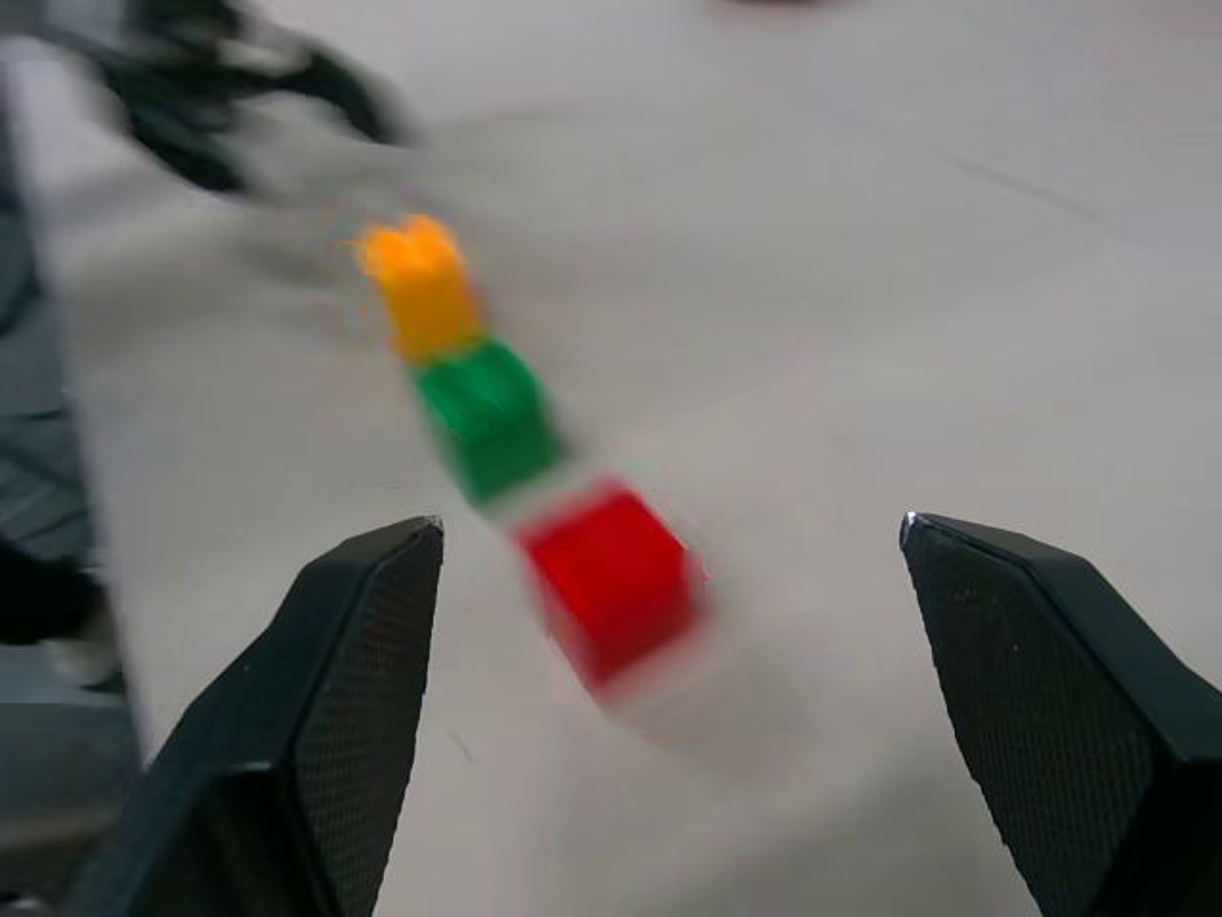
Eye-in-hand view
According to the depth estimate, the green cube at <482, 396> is 8.1 inches from the camera.
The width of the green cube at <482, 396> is 1.2 inches.
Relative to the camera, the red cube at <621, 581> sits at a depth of 6.2 inches.
